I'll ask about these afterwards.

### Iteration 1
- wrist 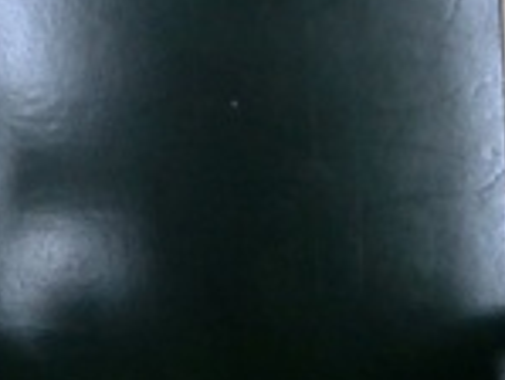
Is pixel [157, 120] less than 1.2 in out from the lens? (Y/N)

N


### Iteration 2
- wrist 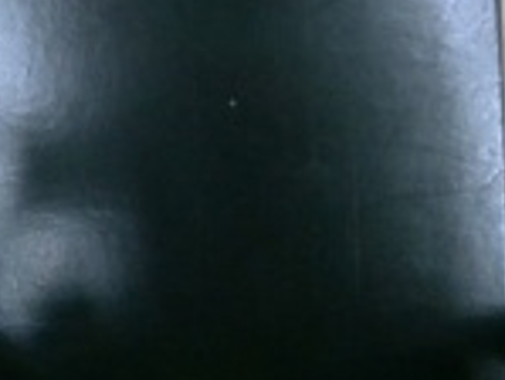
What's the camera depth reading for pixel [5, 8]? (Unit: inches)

about 2.7 in

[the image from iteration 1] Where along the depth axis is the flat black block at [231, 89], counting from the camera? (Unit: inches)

about 2.8 in


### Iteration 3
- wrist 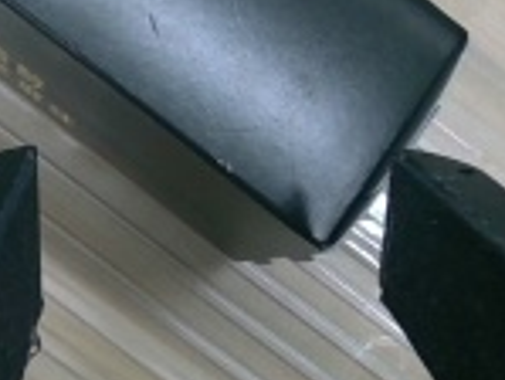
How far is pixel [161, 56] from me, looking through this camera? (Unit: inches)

about 4.5 in

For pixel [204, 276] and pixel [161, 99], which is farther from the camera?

pixel [204, 276]

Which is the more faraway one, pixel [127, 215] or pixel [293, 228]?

pixel [127, 215]

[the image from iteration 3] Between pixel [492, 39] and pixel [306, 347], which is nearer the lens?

pixel [306, 347]


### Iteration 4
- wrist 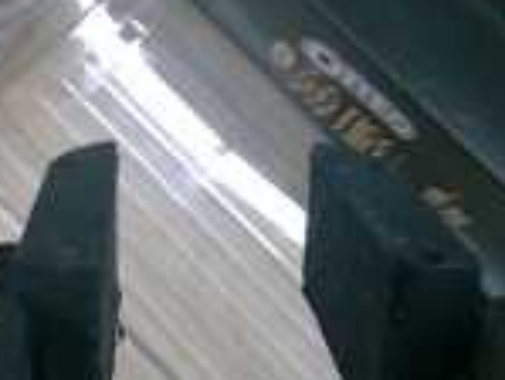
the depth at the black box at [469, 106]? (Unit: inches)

about 8.2 in

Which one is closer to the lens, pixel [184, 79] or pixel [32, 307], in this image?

pixel [32, 307]

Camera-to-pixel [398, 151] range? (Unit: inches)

about 9.0 in

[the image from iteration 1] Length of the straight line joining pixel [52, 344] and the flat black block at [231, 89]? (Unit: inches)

about 1.2 in


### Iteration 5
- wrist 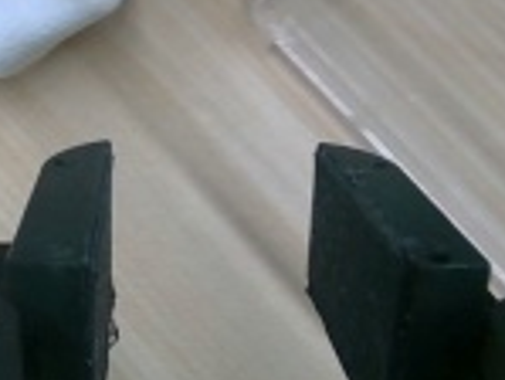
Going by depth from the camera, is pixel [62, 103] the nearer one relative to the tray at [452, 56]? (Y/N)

Y

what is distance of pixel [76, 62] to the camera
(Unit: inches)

about 7.0 in

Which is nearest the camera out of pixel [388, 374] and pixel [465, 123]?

pixel [388, 374]

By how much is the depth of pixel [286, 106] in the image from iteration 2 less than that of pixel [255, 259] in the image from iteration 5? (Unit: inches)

4.0 in

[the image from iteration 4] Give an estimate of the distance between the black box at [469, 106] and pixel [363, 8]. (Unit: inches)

about 1.5 in

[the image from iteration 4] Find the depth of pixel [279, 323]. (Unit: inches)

about 9.4 in

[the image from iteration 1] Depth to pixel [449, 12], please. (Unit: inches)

about 2.9 in

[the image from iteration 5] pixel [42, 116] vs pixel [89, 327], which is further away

pixel [42, 116]

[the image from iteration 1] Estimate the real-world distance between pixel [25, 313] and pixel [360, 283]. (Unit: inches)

about 1.3 in

